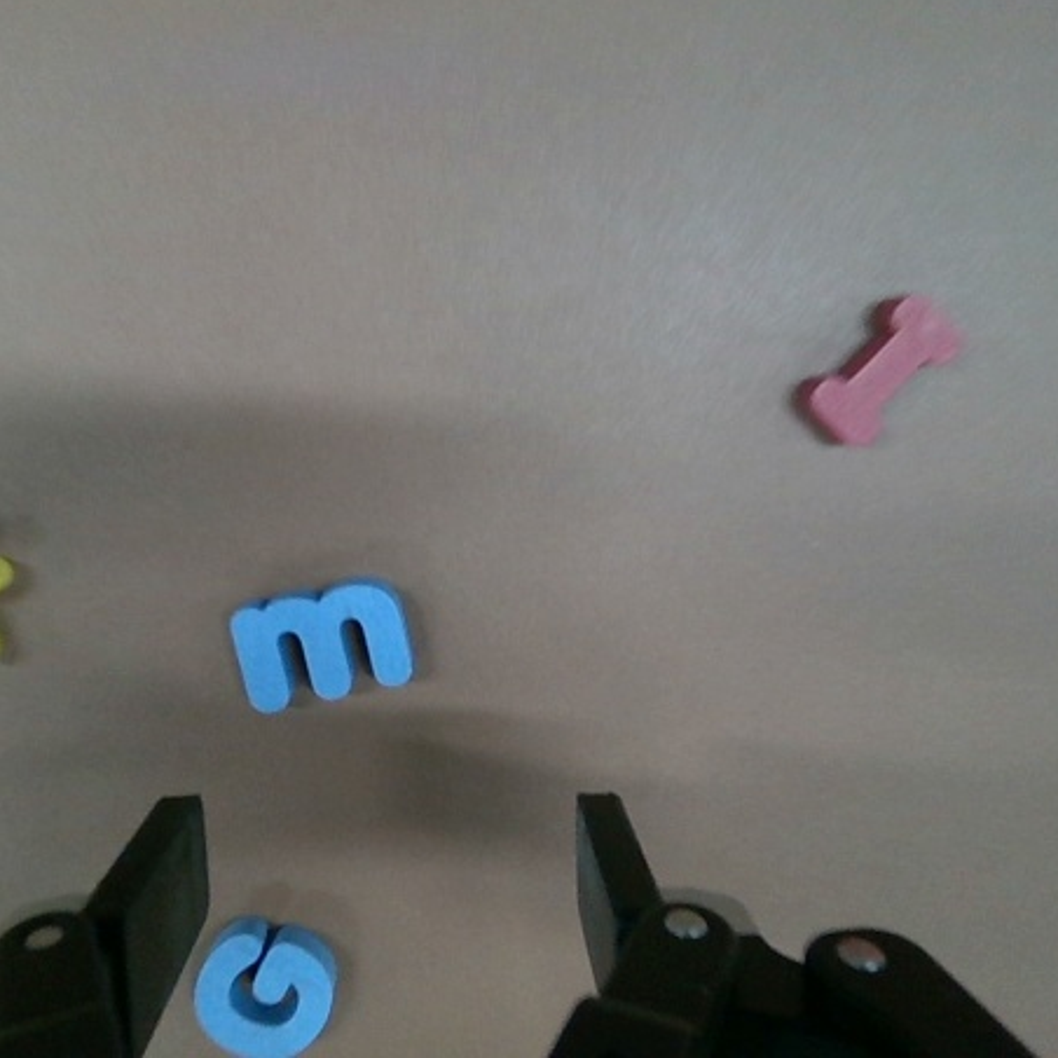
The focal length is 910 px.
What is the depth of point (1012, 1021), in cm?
21.6
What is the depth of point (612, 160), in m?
0.190
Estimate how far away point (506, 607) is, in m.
0.204
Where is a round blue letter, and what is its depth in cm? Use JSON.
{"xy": [263, 991], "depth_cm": 20.8}
